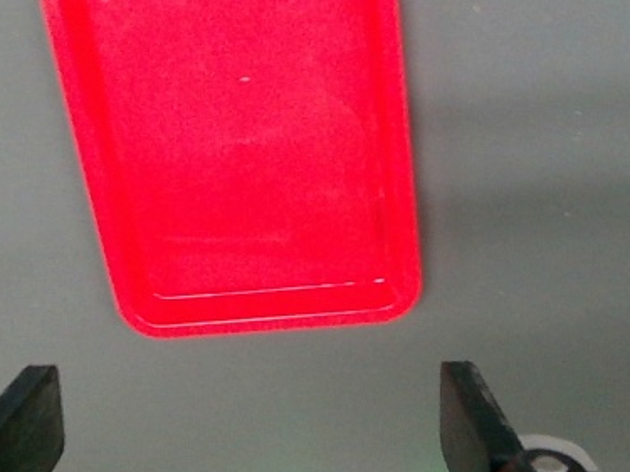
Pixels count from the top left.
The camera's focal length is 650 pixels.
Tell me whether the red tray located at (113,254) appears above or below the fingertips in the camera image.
Above.
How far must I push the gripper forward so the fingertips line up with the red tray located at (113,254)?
About 0.395 meters.
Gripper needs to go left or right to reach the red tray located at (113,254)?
Left.
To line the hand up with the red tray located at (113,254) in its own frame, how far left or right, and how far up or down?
Left 0.147 meters, then down 0.054 meters.
